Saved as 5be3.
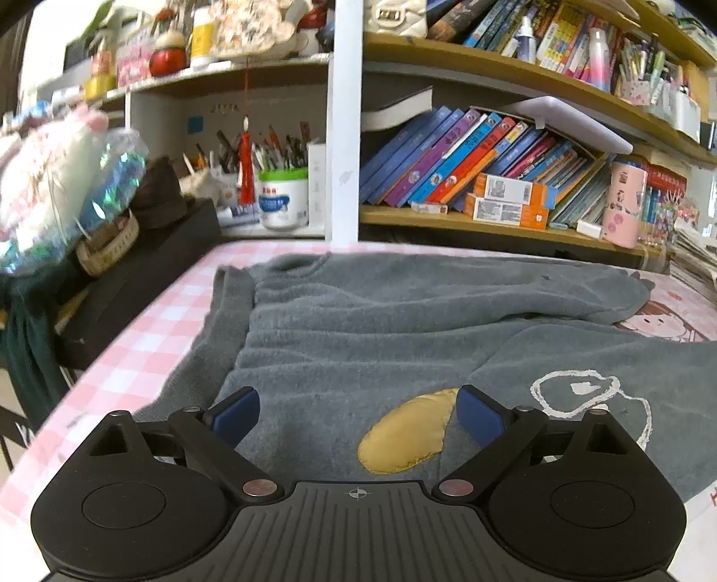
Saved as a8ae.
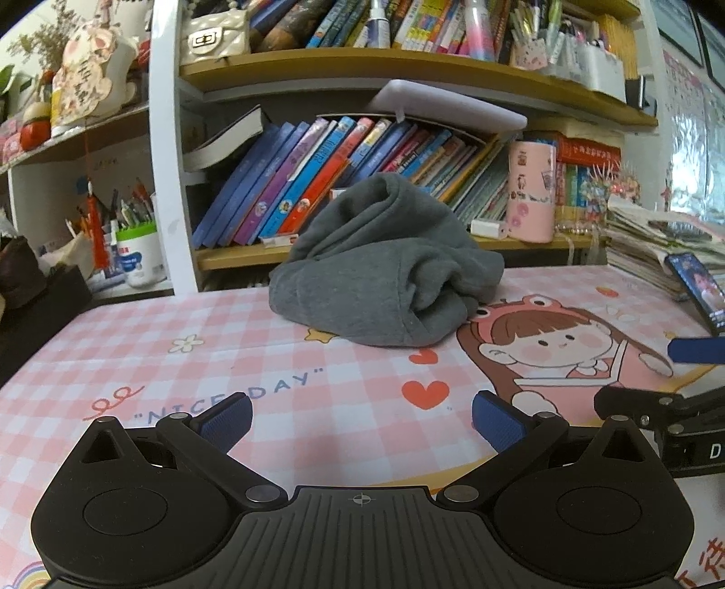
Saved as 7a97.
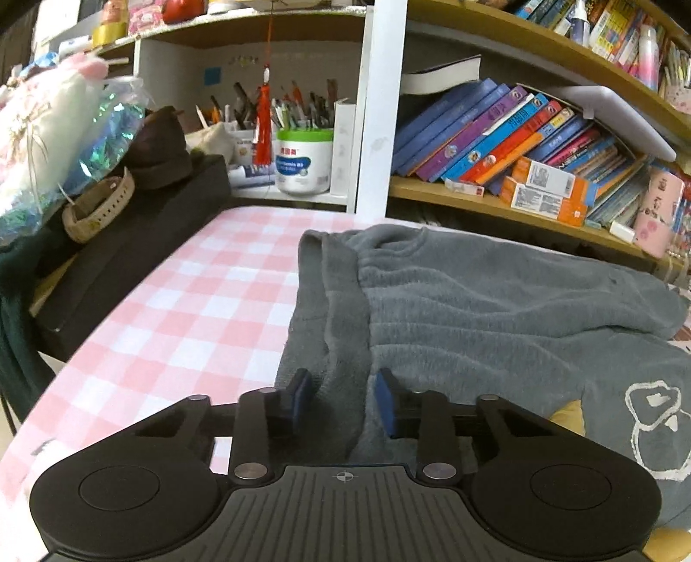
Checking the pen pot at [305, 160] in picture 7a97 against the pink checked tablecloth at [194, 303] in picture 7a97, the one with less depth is the pink checked tablecloth.
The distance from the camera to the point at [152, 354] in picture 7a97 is 182 millimetres.
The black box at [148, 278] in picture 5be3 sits 320 millimetres from the camera.
